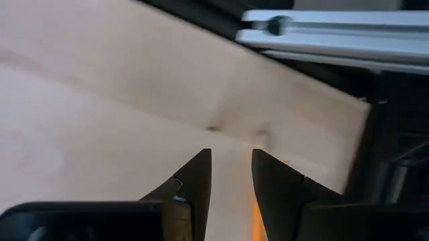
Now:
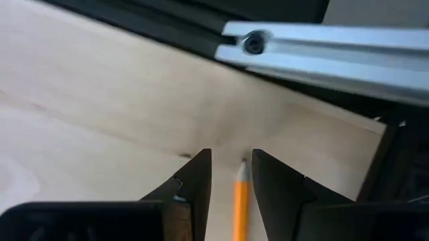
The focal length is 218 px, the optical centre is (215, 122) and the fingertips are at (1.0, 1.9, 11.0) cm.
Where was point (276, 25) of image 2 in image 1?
[295, 11]
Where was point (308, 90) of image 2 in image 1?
[310, 72]
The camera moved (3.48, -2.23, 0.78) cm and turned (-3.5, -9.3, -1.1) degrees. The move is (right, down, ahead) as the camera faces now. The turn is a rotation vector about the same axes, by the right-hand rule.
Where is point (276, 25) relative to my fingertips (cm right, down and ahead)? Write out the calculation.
Same point in image 1: (295, 11)
Lens distortion: small
Without the rotation = (295, 11) rotated by (3.5, 9.3, 1.1) degrees = (345, -14)
Shift in x = 345 − 276 = 69 px
Pixels from centre = 345 − 215 = 130 px
Depth = (focal length × move right − pixels from centre × move ahead) ÷ shift = (218 × 3.48 − 130 × 0.78) ÷ 69 = (758.64 − 101.4) ÷ 69 = 657.24 ÷ 69 = 9.5 cm
Right of the camera = (x − centre x) × depth ÷ focal length = (276 − 215) × 9.5 ÷ 218 = 2.7 cm
Down from the camera = (y − centre y) × depth ÷ focal length = (25 − 122) × 9.5 ÷ 218 = -4.2 cm
Offset = (right, down, depth) − fingertips = (2.7, -4.2, 9.5) − (1.0, 1.9, 11.0) = (1.7, -6.1, -1.5) cm
Between the fingers? no
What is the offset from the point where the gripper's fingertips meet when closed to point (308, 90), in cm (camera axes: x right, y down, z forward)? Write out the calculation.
Same point in image 1: (310, 72)
Lens distortion: small
Without the rotation = (310, 72) rotated by (3.5, 9.3, 1.1) degrees = (359, 55)
Shift in x = 359 − 308 = 51 px
Pixels from centre = 359 − 215 = 144 px
Depth = (focal length × move right − pixels from centre × move ahead) ÷ shift = (218 × 3.48 − 144 × 0.78) ÷ 51 = (758.64 − 112.32) ÷ 51 = 646.32 ÷ 51 = 12.7 cm
Right of the camera = (x − centre x) × depth ÷ focal length = (308 − 215) × 12.7 ÷ 218 = 5.4 cm
Down from the camera = (y − centre y) × depth ÷ focal length = (90 − 122) × 12.7 ÷ 218 = -1.9 cm
Offset = (right, down, depth) − fingertips = (5.4, -1.9, 12.7) − (1.0, 1.9, 11.0) = (4.4, -3.8, 1.7) cm
Between the fingers? no
